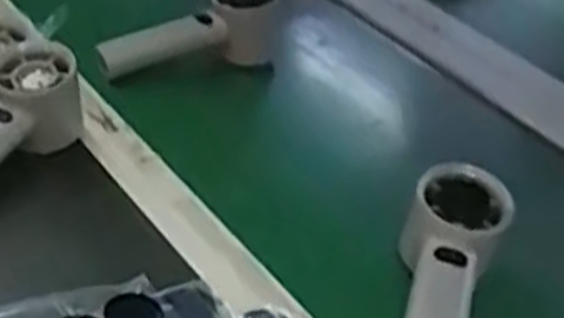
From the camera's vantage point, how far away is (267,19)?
81.3cm

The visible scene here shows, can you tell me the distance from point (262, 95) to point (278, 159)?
0.080m

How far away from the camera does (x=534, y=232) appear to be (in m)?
1.200

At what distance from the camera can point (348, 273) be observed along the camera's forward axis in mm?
1043

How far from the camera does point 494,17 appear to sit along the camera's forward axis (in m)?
1.176

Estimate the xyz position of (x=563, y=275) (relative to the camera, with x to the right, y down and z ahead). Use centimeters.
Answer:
(35.3, 14.7, 121.8)

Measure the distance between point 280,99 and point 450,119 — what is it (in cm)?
30.4

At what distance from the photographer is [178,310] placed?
0.503 metres

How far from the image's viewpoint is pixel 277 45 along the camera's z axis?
0.820 meters

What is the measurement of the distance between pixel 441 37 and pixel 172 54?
0.369 m

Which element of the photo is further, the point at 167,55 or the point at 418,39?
the point at 418,39

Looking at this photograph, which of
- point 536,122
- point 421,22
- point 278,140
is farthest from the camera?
point 536,122

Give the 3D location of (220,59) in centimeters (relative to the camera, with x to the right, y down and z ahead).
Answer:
(-5.2, -8.4, 80.0)

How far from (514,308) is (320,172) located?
42.8cm

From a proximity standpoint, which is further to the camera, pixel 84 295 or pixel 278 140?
pixel 278 140

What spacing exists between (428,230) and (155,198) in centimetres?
18.1

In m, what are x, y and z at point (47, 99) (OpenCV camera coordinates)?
(-0.153, -0.039, 0.608)

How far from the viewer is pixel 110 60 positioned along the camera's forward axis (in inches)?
28.90

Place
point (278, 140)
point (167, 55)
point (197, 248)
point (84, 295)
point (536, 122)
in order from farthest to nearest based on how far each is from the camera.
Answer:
point (536, 122)
point (278, 140)
point (167, 55)
point (197, 248)
point (84, 295)

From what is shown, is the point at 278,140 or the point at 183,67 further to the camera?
the point at 278,140

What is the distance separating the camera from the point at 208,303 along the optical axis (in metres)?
0.512

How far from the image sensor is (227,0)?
793 millimetres

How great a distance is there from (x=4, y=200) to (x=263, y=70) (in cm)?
29.7
